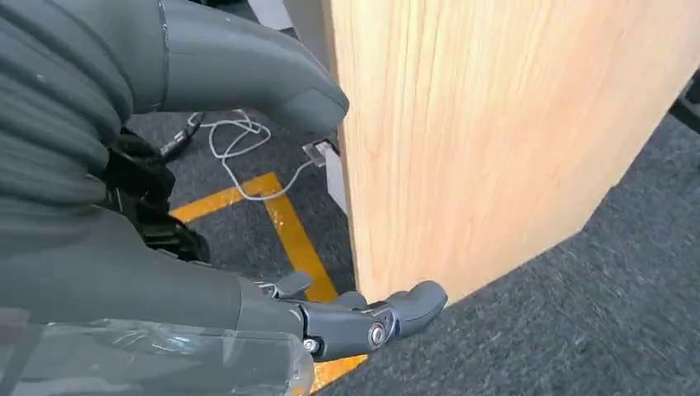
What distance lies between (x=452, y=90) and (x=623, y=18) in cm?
23.7

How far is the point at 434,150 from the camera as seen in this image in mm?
384

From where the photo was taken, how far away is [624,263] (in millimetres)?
820

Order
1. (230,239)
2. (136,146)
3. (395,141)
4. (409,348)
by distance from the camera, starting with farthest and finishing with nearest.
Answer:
(230,239)
(409,348)
(136,146)
(395,141)

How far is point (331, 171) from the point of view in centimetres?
88.6

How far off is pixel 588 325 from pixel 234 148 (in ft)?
3.216

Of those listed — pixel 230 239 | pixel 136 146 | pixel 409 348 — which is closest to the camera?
pixel 136 146

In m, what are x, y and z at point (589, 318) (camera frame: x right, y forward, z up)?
(0.495, 0.732, -0.245)

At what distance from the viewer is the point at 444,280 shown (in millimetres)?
643

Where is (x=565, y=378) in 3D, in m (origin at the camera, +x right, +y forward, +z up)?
(0.397, 0.654, -0.329)

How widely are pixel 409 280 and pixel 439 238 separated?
0.093m

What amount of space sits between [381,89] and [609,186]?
70.8 centimetres

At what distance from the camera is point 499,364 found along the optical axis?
670 millimetres

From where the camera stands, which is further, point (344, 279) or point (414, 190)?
point (344, 279)

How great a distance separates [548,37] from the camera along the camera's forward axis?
35.5cm

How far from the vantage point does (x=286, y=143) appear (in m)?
1.068

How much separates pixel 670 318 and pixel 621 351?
15.4 centimetres

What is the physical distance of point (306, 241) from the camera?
33.41 inches

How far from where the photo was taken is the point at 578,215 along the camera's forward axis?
2.581 feet

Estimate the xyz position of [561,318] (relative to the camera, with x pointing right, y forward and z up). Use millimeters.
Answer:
(436, 732, -245)

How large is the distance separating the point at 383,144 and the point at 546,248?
0.673 m

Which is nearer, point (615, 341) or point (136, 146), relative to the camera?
point (136, 146)
